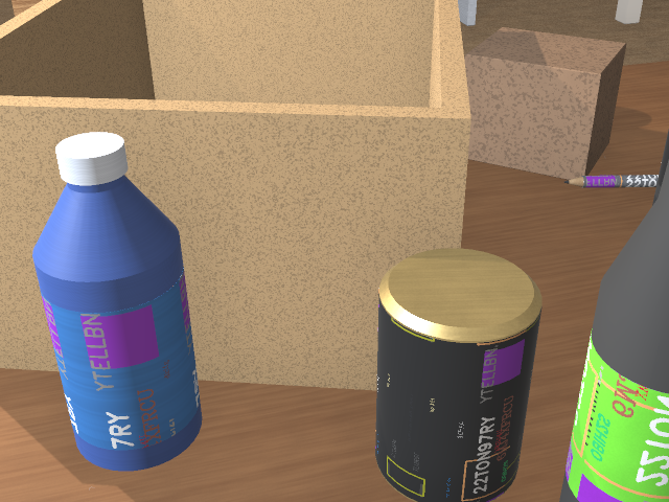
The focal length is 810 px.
Query: Is it the case that the can at (x=454, y=373) is closer to the camera than the box at (x=543, y=100)? (yes/no)
Result: yes
Query: From this vantage point, how far off is pixel (x=649, y=473) (inches)? Reply in plain English.
Result: In this image, the depth of pixel (x=649, y=473) is roughly 12.5 in.
Query: Estimate depth: pixel (x=65, y=117). In inches, please. Reply in plain English.
Result: Looking through the camera, pixel (x=65, y=117) is about 15.9 in away.
Query: Order pixel (x=36, y=238) and pixel (x=124, y=161) by distance to the camera: which is closest? Reply in plain English.
Result: Weighing pixel (x=36, y=238) against pixel (x=124, y=161) for camera distance, the nearer is pixel (x=124, y=161).
